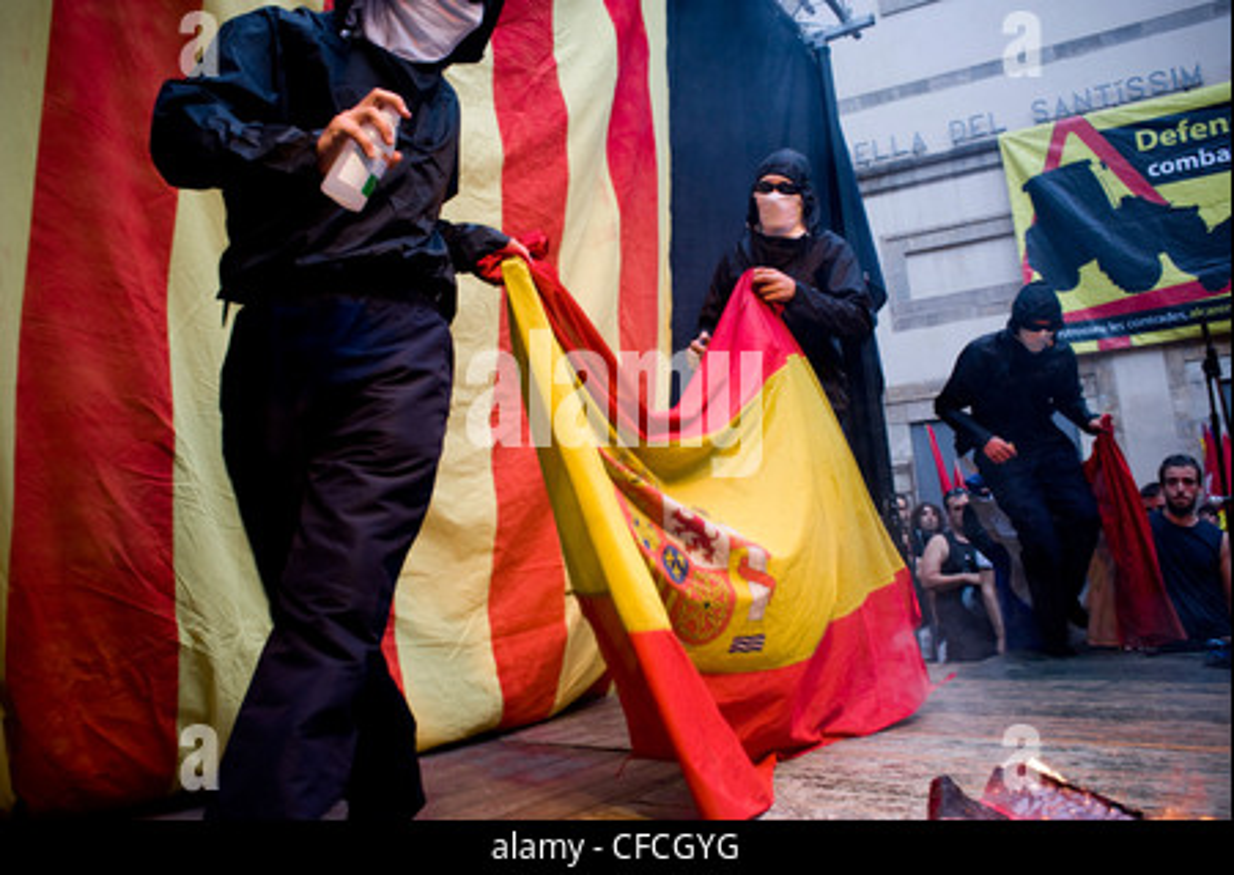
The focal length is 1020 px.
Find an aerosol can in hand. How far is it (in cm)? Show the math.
Location: (360, 165)
Endpoints: (338, 201), (396, 111)
Size in pixels = sqrt((396 - 338)^2 + (201 - 111)^2) = 107 px
Real size ≈ 17.5 cm
Depth = focal length * real size / size in pixels = 1020 * 17.5 / 107 = 166.8 cm
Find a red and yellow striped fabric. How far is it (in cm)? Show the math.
Location: (719, 544)
Endpoints: (549, 270), (818, 741)
Size in pixels = sqrt((818 - 549)^2 + (741 - 270)^2) = 542 px
Real size ≈ 123.0 cm
Depth = focal length * real size / size in pixels = 1020 * 123.0 / 542 = 231.5 cm
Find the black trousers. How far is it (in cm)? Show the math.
Location: (330, 544)
Endpoints: (313, 818), (341, 297)
Size in pixels = sqrt((341 - 313)^2 + (818 - 297)^2) = 522 px
Real size ≈ 91.5 cm
Depth = focal length * real size / size in pixels = 1020 * 91.5 / 522 = 178.8 cm
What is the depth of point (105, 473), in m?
2.31
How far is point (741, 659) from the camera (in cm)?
223.8
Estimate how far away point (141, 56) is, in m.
2.42
